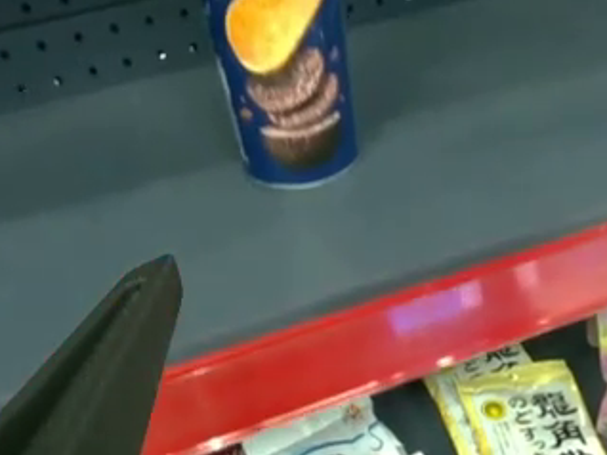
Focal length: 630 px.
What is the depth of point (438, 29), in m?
0.483
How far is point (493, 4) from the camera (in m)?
0.511
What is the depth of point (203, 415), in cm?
26.3
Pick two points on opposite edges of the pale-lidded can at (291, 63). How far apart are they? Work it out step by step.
Real size ≈ 6.1 cm
Opposite edges: (221, 74), (346, 56)
Size in the image = √((346 − 221)² + (74 − 56)²) = 126 px
